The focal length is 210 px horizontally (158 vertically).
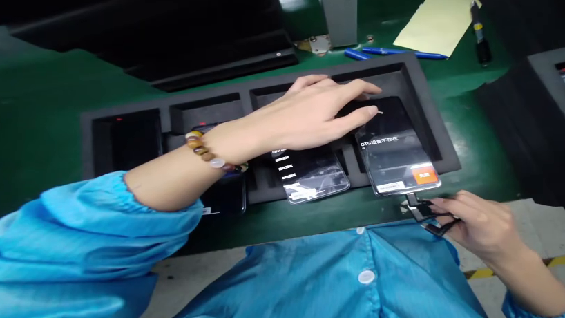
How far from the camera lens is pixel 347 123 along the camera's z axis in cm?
20.2

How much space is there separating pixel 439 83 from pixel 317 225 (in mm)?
328

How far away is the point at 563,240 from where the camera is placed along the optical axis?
698mm

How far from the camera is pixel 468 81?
0.830 feet

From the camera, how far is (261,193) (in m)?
0.29

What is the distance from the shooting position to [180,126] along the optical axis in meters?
0.37

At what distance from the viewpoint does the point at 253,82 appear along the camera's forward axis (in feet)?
1.07

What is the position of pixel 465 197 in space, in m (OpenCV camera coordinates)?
(0.187, 0.055, 0.183)

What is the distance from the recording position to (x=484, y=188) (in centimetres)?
22.5

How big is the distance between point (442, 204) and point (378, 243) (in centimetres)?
15.7

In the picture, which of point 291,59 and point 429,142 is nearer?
point 429,142

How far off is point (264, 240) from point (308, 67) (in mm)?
342

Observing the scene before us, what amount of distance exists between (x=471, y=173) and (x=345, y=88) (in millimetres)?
225

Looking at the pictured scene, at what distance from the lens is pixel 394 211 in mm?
256

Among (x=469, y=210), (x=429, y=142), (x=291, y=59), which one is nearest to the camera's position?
(x=469, y=210)

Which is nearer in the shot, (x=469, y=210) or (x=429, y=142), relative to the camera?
(x=469, y=210)

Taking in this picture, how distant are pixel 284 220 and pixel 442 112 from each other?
309 mm

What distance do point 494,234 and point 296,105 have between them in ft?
0.82

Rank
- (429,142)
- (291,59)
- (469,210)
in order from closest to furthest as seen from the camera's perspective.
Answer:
(469,210) → (429,142) → (291,59)

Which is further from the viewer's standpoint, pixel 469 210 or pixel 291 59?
pixel 291 59

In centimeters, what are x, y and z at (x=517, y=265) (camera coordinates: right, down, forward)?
(25.3, 15.9, 17.9)

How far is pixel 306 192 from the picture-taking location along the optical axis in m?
0.26

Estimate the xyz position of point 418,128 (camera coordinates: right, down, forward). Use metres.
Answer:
(0.169, -0.051, 0.235)
